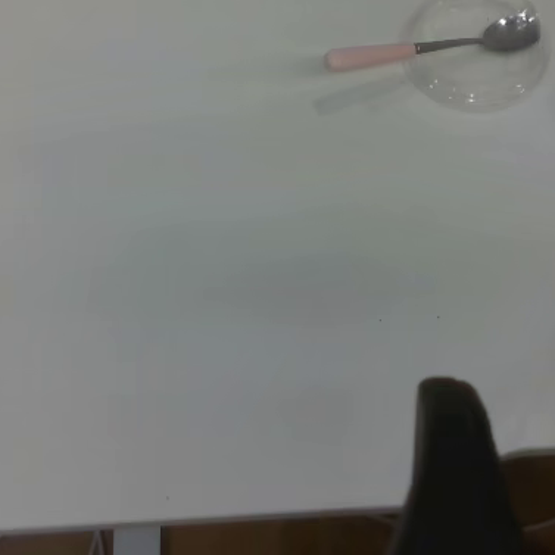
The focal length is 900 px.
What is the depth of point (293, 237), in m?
0.512
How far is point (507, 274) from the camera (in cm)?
50.2
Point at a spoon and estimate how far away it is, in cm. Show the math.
Location: (517, 33)
Edges: (328, 70), (539, 27)
Apparent size = √((539 − 328)² + (70 − 27)²) = 215 px
True size ≈ 13.4 cm
Distance = focal length × true size / apparent size = 900 × 13.4 / 215 = 56.1 cm
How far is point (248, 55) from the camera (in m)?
0.565
